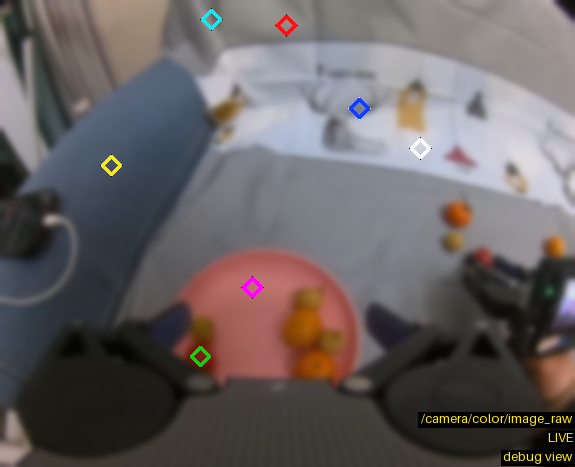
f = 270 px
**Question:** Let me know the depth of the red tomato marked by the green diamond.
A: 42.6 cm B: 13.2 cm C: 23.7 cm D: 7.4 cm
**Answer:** C

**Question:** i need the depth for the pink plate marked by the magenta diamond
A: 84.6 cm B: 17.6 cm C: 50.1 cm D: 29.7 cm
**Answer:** D

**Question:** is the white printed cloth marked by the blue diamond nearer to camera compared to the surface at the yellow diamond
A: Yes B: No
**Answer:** B

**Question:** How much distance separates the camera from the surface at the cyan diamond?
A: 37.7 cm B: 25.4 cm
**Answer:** A

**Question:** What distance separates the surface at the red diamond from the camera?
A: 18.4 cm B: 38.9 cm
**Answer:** B

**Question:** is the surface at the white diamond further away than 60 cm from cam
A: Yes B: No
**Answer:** B

